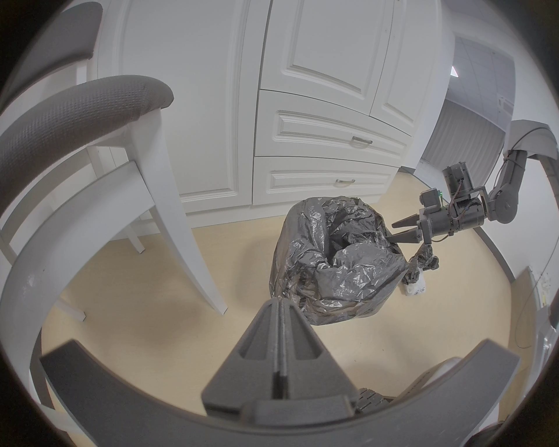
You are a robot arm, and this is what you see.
between pixel x=321, y=190 and pixel x=157, y=191 which is further from camera
Pixel x=321, y=190

So how far away from us is pixel x=308, y=160 in this picture?
483 mm

What's the camera's distance to pixel x=362, y=248?
201 mm

Range to pixel x=215, y=228?
540 mm

Camera distance of pixel x=360, y=150?
515 mm

does the camera sit more than 200 mm from pixel x=217, y=92
Yes

